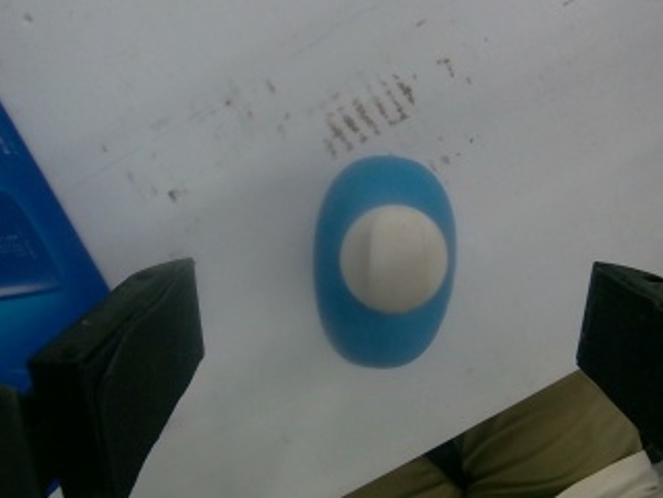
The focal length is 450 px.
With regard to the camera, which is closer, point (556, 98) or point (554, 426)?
point (556, 98)

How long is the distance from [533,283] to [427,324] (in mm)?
202

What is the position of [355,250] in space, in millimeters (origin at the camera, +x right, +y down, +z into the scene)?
(7, 0, 135)

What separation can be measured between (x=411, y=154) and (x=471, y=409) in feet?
0.638

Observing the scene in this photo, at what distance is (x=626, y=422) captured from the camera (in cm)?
47.1

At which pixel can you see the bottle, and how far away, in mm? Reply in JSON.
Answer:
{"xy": [382, 320], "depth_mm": 146}

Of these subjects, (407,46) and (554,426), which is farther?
(554,426)

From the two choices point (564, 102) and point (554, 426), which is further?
point (554, 426)

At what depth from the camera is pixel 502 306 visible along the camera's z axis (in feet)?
1.070

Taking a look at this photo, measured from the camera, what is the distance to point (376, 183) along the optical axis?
5.91 inches

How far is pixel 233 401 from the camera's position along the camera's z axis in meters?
0.336

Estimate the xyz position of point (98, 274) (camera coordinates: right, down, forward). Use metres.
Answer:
(-0.166, 0.019, 0.325)

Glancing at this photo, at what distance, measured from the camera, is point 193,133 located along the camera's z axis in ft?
1.049

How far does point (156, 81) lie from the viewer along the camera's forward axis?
1.041 feet

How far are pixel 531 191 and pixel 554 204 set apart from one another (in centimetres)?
1.9

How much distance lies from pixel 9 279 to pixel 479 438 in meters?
0.458

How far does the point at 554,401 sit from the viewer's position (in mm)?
460

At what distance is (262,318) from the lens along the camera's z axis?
1.082ft
